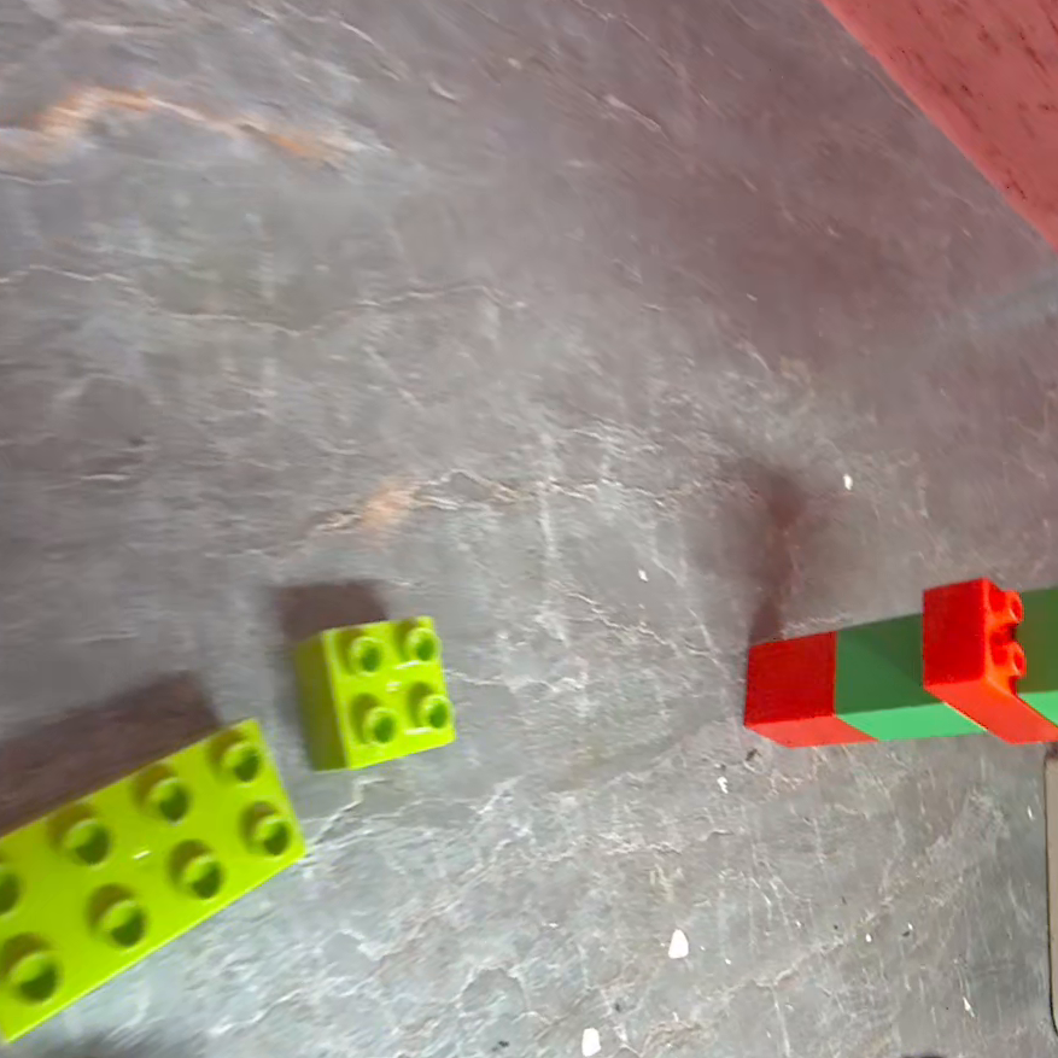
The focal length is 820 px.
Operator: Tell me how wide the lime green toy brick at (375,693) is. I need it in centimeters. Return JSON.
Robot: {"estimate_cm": 3.5}
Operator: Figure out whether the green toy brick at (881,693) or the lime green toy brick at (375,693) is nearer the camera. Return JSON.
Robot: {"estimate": "lime green toy brick"}
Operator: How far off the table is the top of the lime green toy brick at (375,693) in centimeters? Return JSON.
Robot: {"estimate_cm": 2.4}
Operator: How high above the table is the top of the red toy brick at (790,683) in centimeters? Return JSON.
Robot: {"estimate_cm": 3.4}
